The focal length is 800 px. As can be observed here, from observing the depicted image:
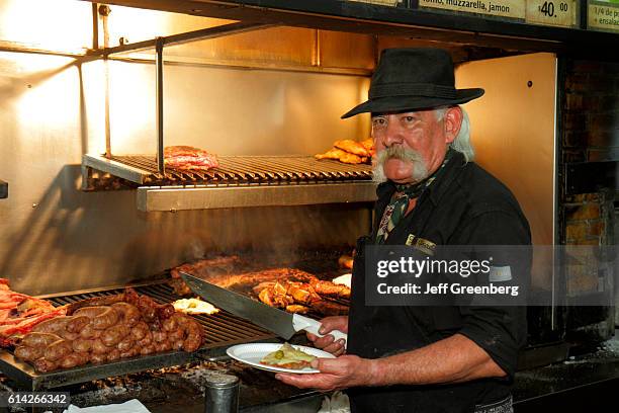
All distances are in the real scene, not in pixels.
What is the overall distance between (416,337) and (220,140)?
2.95 metres

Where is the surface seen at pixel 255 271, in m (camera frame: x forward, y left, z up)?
(5.52, 0.37, -0.45)

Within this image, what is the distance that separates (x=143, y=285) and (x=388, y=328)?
8.11 feet

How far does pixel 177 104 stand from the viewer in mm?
5375

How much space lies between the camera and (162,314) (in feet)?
12.9

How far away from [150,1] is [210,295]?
1.70 m

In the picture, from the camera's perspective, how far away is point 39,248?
4859 mm

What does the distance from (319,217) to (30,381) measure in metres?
3.11

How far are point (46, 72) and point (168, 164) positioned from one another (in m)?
0.98

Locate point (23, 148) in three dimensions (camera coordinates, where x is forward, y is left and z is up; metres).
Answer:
(4.78, 1.71, 0.35)

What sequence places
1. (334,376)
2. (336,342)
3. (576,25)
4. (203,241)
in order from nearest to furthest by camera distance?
(334,376) < (336,342) < (576,25) < (203,241)

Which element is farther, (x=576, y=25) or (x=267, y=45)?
(x=267, y=45)

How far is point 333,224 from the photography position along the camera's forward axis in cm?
617

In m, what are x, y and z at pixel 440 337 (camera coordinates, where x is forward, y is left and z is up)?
(2.96, -0.48, -0.48)

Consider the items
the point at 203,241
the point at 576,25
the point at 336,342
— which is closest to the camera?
the point at 336,342

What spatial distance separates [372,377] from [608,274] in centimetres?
300

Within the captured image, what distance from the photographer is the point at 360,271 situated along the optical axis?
10.9 ft

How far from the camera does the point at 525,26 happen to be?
4430mm

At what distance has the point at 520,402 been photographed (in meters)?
4.18

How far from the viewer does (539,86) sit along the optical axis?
491cm

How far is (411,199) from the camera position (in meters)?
3.21

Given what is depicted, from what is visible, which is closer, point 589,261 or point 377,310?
point 377,310
